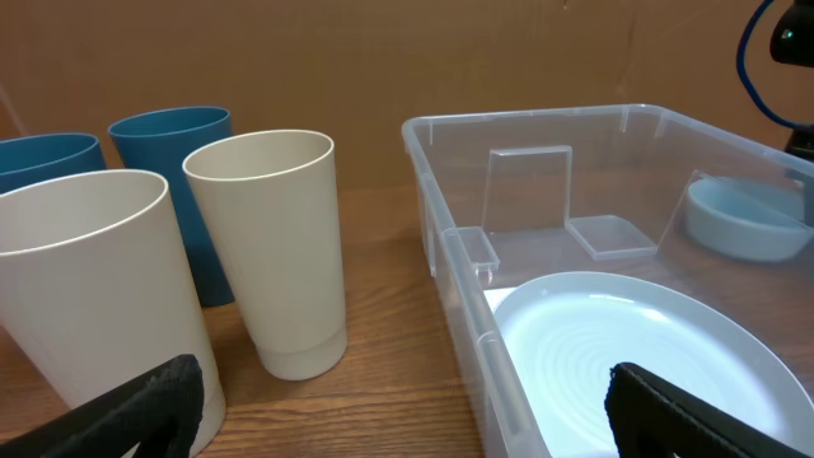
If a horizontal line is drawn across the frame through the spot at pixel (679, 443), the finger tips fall above it.
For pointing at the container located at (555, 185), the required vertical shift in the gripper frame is down.
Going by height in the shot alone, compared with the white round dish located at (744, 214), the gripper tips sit lower.
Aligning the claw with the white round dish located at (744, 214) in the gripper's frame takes 290mm to the right and 70mm down.
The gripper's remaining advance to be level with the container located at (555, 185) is 369mm.
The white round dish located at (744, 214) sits 352mm from the camera.
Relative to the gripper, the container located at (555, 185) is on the right.
